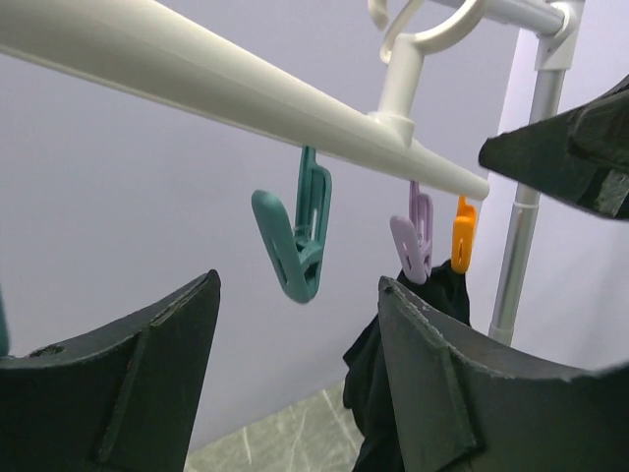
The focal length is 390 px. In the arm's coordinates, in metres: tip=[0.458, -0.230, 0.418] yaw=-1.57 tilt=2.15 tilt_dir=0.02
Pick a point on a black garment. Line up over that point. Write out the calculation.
Black garment: at (377, 393)
Going straight down, the gripper lands at: (297, 284)
Error right in the picture ≈ 0.057 m
Error up in the picture ≈ 0.089 m (as if seen from straight overhead; perspective puts the point's pixel below the landing spot)
Picture right, in the arm's axes = (cos(yaw), sin(yaw)) = (cos(-1.57), sin(-1.57)) = (0.001, -1.000)
Picture up, in the arm's axes = (-sin(yaw), cos(yaw)) = (1.000, 0.001)
Move = error right · picture right + error up · picture up = 0.057 · (0.001, -1.000) + 0.089 · (1.000, 0.001) = (0.089, -0.057) m
Goal = tip + move = (0.458, -0.230) + (0.089, -0.057) = (0.547, -0.287) m
Length of the move = √(0.089² + (-0.057)²) = 0.106 m
Lined up to begin with (within 0.02 m)? 0.106 ≥ 0.02, so no
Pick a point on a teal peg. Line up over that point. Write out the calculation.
Teal peg: at (296, 245)
Going straight down, the gripper lands at: (297, 284)
Error right in the picture ≈ -0.001 m
Error up in the picture ≈ 0.004 m
Picture right, in the arm's axes = (cos(yaw), sin(yaw)) = (cos(-1.57), sin(-1.57)) = (0.001, -1.000)
Picture up, in the arm's axes = (-sin(yaw), cos(yaw)) = (1.000, 0.001)
Move = error right · picture right + error up · picture up = -0.001 · (0.001, -1.000) + 0.004 · (1.000, 0.001) = (0.004, 0.001) m
Goal = tip + move = (0.458, -0.230) + (0.004, 0.001) = (0.462, -0.229) m
Length of the move = √(0.004² + 0.001²) = 0.004 m
Lined up to begin with (within 0.02 m)? 0.004 < 0.02, so yes
